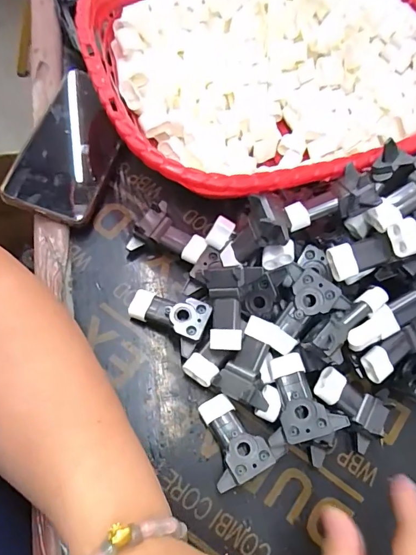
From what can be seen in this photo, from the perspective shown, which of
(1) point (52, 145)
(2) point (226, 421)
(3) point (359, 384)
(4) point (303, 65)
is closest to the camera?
(2) point (226, 421)

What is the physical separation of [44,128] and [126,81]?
92 mm

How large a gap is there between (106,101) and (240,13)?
0.204m

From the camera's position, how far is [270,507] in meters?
0.296

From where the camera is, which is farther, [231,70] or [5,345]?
[231,70]

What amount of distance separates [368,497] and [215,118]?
35.5 centimetres

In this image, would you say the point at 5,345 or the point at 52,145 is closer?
the point at 5,345

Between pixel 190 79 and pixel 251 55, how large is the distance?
70 mm

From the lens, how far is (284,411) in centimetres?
29.8

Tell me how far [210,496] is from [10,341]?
18.2 cm

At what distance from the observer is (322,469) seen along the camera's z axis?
31.2cm

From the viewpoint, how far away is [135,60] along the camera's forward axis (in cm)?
39.6

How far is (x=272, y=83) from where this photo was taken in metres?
0.445

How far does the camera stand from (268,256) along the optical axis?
1.072 feet

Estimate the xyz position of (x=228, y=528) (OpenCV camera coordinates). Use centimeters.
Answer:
(1.5, 18.7, 28.6)

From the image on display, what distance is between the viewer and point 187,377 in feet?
1.099

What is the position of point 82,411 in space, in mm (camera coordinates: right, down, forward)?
(-75, 81, 240)

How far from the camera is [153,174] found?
0.418 meters

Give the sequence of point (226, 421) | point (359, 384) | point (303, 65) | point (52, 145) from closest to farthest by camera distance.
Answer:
point (226, 421) → point (359, 384) → point (52, 145) → point (303, 65)

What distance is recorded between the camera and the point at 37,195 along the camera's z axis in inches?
14.69

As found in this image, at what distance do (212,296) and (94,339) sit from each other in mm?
105

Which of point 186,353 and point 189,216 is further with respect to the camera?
point 189,216

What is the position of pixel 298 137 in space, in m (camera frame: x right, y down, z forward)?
(0.089, -0.133, 0.432)
